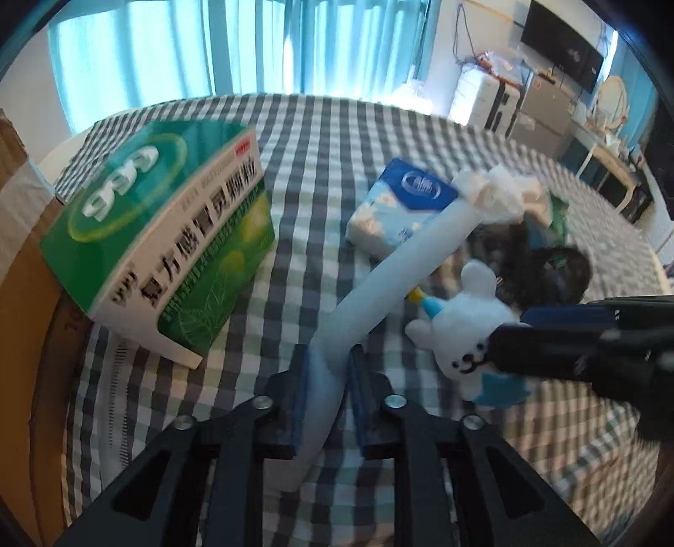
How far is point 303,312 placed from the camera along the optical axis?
0.120 metres

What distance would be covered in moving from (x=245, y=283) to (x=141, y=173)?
0.073 metres

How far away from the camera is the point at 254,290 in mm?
125

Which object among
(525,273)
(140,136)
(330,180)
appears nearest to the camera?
(140,136)

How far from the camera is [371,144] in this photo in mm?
186

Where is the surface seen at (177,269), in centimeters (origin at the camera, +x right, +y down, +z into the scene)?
(-5.4, -0.6, 8.1)

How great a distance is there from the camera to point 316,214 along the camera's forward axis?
14.6cm

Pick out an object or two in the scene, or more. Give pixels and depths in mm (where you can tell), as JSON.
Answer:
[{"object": "long pale blue tube", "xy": [392, 278], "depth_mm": 108}, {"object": "cardboard box", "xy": [25, 295]}, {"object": "crumpled white tissue", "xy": [506, 194], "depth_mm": 105}, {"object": "green medicine box", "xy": [169, 236]}, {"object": "blue tissue pack", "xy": [400, 206], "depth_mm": 130}, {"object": "small white plush bunny", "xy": [464, 337]}]

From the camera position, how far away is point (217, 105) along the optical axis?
216 mm

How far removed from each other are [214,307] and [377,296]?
72mm

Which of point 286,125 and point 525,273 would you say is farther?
point 286,125

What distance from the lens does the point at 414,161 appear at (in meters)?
0.179

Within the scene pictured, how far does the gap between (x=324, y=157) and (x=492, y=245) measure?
131mm

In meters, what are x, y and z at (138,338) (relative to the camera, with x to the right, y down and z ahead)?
(-0.068, 0.019, 0.073)

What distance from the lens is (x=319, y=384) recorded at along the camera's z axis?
10.4 cm

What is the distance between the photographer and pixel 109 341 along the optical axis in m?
0.104

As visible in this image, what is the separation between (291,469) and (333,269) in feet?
0.319
